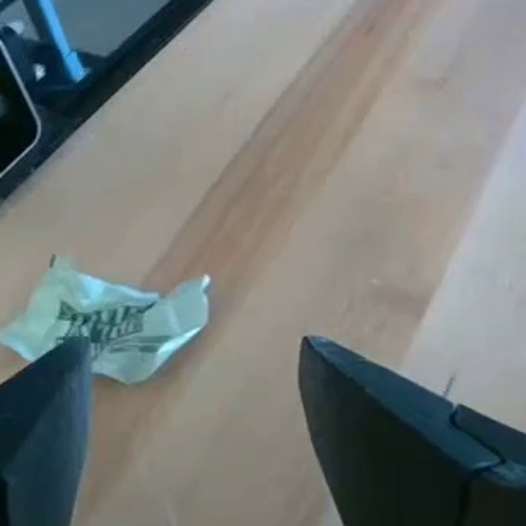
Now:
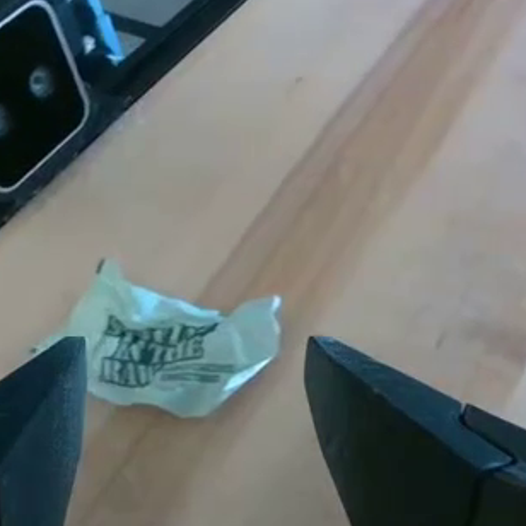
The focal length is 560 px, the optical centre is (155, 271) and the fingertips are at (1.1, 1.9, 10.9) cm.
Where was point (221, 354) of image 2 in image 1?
[158, 328]
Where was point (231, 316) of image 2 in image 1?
[168, 296]
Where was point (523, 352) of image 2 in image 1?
[421, 310]
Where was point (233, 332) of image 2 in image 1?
[168, 308]
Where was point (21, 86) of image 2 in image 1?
out of view
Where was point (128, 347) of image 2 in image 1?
[79, 328]
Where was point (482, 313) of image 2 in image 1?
[386, 280]
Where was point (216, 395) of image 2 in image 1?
[154, 362]
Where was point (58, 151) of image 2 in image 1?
[15, 166]
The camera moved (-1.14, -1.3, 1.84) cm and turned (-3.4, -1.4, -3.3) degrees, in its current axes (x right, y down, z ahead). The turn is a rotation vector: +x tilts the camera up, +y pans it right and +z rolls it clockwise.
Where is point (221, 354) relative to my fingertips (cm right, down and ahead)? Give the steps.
Same point in image 1: (158, 328)
Lens distortion: small
Without the rotation = (158, 328) rotated by (3.4, 1.4, 3.3) degrees = (169, 295)
Shift in y = 295 - 354 = -59 px
Pixels from centre = 295 - 271 = 24 px
Depth = (focal length * move down - pixels from centre * move ahead) / shift = (560 * (-1.3) - 24 * 1.84) / (-59) = (-728 - 44.16) / (-59) = -772.16 / (-59) = 13.1 cm
Right of the camera = (x - centre x) * depth / focal length = (221 - 155) * 13.1 / 560 = 1.5 cm
Down from the camera = (y - centre y) * depth / focal length = (354 - 271) * 13.1 / 560 = 1.9 cm
From the fingertips = (right, down, depth) - fingertips = (1.5, 1.9, 13.1) - (1.1, 1.9, 10.9) = (0.4, 0.0, 2.2) cm
Between the fingers? no
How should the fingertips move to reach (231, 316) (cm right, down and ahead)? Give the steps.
Same point in image 1: (168, 296)
Lens distortion: small
Without the rotation = (168, 296) rotated by (3.4, 1.4, 3.3) degrees = (181, 264)
Shift in y = 264 - 316 = -52 px
Pixels from centre = 264 - 271 = -7 px
Depth = (focal length * move down - pixels from centre * move ahead) / shift = (560 * (-1.3) - (-7) * 1.84) / (-52) = (-728 - (-12.88)) / (-52) = -715.12 / (-52) = 13.8 cm
Right of the camera = (x - centre x) * depth / focal length = (231 - 155) * 13.8 / 560 = 1.9 cm
Down from the camera = (y - centre y) * depth / focal length = (316 - 271) * 13.8 / 560 = 1.1 cm
From the fingertips = (right, down, depth) - fingertips = (1.9, 1.1, 13.8) - (1.1, 1.9, 10.9) = (0.8, -0.8, 2.9) cm
Between the fingers? no
